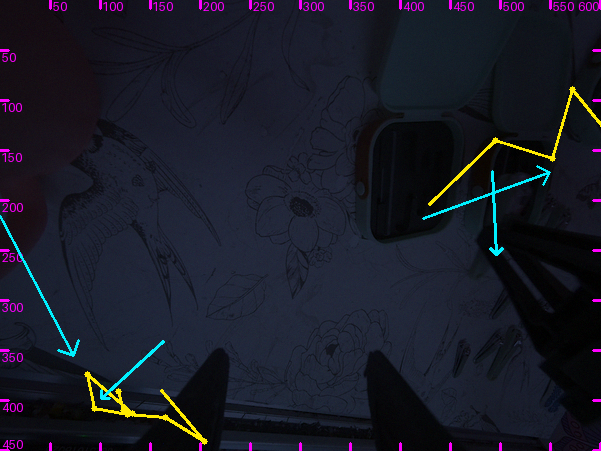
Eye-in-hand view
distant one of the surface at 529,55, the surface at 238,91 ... The surface at 529,55
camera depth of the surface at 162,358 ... 8.4 inches
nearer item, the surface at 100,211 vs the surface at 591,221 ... The surface at 100,211
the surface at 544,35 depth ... 10.5 inches
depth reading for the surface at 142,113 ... 6.5 inches
